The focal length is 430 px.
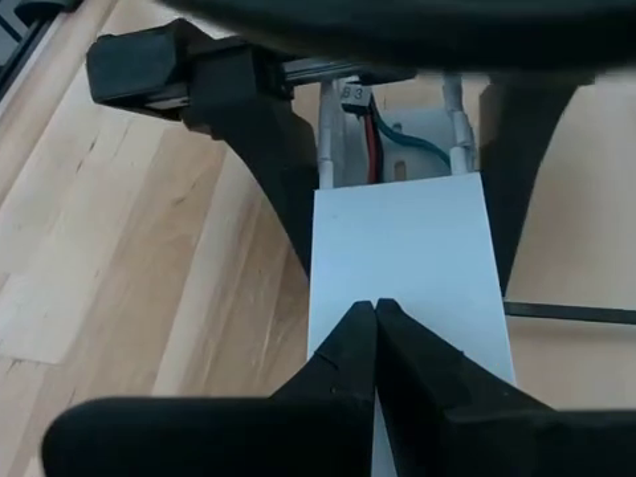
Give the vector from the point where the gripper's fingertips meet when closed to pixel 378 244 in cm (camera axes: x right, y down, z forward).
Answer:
(0.3, -1.7, 0.8)

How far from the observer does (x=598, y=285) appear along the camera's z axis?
0.452 ft

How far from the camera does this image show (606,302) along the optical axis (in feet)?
0.443

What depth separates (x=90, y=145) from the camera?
23.6 cm

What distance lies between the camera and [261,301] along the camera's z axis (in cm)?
16.7

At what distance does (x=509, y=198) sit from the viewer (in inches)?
5.09

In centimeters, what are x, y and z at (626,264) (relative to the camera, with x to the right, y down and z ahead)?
(10.2, 0.9, 13.8)

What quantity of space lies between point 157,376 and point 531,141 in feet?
0.500

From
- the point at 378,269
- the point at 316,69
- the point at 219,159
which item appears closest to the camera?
the point at 378,269

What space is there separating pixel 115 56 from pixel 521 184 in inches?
4.94

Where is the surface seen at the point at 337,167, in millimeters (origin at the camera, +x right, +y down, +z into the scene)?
(6, -23, 138)

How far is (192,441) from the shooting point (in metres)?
0.036

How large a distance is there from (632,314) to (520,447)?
12.1 cm

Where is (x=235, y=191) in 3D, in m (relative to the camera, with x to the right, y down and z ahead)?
(-0.037, -0.021, 0.196)

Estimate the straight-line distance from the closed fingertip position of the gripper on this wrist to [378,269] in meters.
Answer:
0.012

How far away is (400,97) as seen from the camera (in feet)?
0.636

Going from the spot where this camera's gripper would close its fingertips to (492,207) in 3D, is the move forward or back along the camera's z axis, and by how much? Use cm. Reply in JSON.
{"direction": "forward", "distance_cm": 2.2}

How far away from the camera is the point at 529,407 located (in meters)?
0.058

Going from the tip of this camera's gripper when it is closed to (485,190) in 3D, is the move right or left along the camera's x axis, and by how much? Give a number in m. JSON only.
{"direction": "right", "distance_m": 0.037}

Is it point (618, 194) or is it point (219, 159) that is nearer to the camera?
point (618, 194)

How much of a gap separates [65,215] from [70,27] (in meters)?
0.164

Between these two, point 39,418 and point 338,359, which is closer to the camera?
point 338,359

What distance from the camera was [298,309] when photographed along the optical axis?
0.531ft

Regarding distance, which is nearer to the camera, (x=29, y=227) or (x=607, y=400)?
(x=607, y=400)

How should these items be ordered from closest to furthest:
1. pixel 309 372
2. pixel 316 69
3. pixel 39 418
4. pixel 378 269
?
1. pixel 309 372
2. pixel 378 269
3. pixel 316 69
4. pixel 39 418

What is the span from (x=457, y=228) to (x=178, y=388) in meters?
0.114

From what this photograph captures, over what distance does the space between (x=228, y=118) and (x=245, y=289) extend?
0.071 metres
